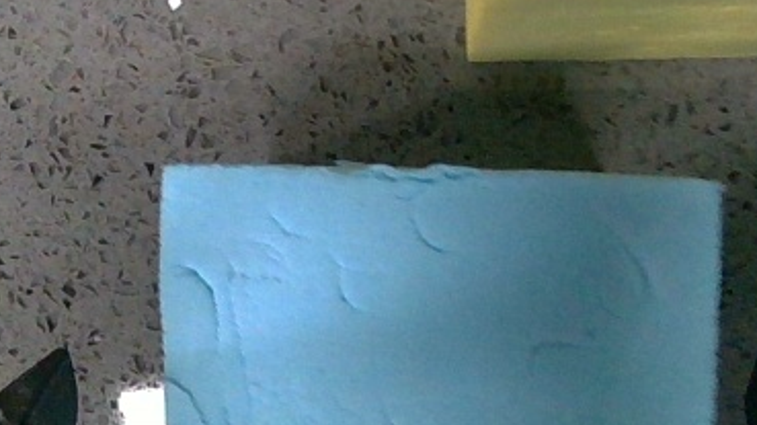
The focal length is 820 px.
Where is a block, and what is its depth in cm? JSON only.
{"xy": [440, 374], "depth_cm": 8.3}
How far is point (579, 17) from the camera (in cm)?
9.2
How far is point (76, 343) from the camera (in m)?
0.147
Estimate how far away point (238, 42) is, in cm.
14.1
